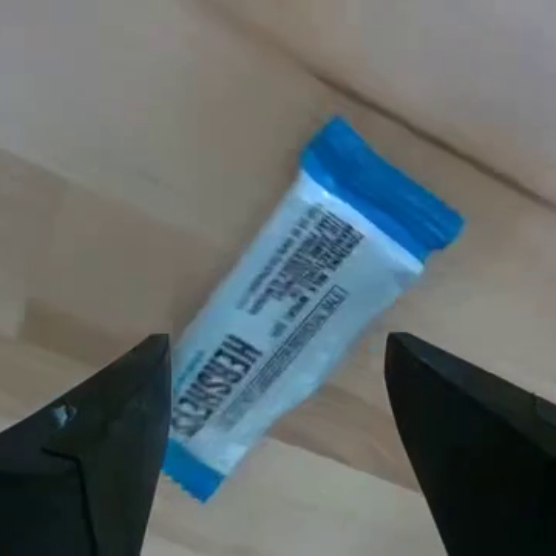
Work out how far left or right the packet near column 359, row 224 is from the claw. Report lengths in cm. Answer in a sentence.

To line the gripper up with the packet near column 359, row 224, it needs to move 1.2 centimetres right.

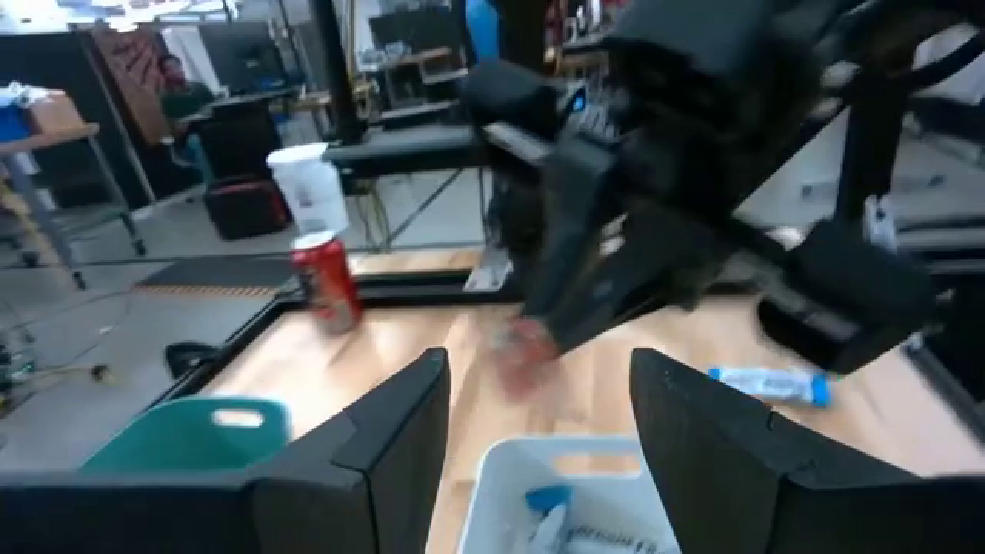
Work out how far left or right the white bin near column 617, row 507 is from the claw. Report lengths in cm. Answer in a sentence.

To line the gripper up with the white bin near column 617, row 507, it needs to move 6.7 centimetres right.

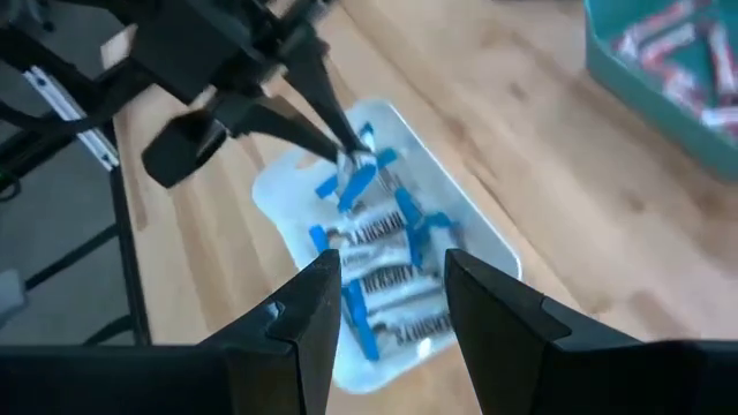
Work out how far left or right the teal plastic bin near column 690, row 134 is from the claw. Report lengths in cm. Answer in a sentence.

To line the gripper up with the teal plastic bin near column 690, row 134, it needs to move 22.3 centimetres right.

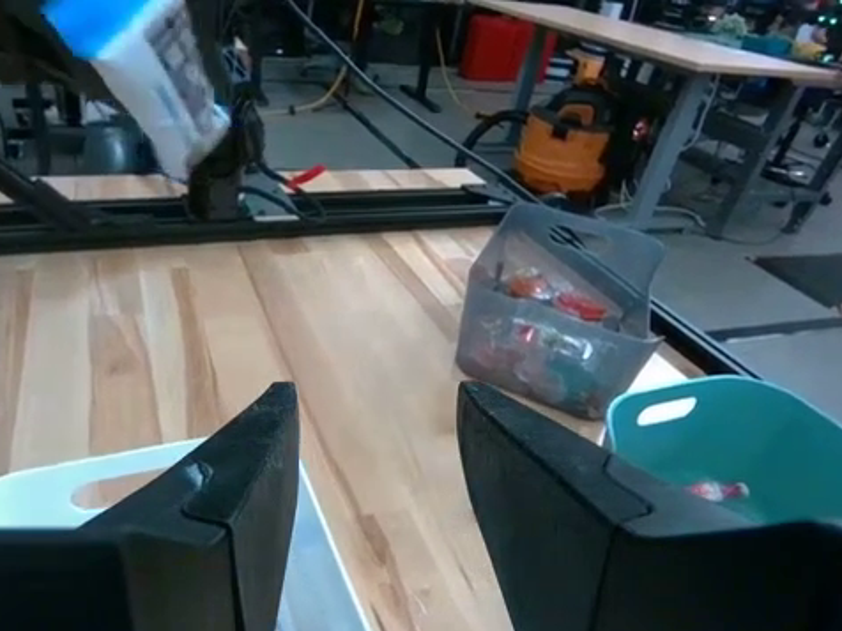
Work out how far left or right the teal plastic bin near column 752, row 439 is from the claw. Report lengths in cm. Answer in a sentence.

To line the gripper up with the teal plastic bin near column 752, row 439, it needs to move 24.9 centimetres right.

